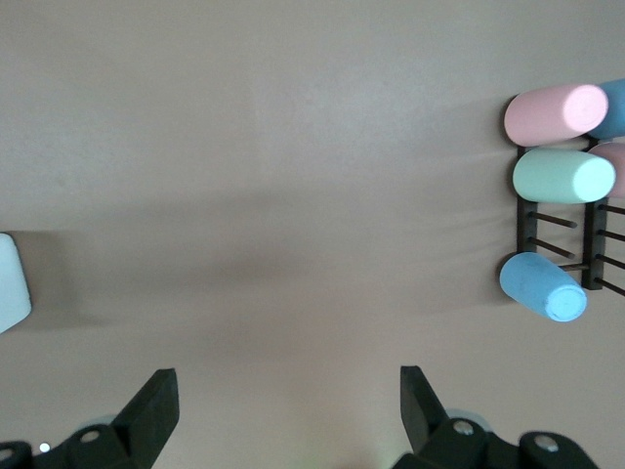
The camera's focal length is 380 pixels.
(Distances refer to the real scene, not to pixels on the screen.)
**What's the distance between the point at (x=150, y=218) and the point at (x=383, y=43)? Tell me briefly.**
About 42.1 centimetres.

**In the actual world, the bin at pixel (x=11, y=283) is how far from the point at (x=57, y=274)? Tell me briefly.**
5.7 centimetres or so.

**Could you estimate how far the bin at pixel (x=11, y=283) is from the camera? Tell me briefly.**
Looks like 55.3 centimetres.

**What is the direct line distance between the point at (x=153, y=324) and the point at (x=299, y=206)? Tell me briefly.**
Best guess: 30.7 centimetres.

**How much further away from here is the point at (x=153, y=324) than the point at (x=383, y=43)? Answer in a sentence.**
The point at (x=153, y=324) is farther by 9.6 centimetres.

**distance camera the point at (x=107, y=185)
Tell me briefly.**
Looks like 55.9 centimetres.

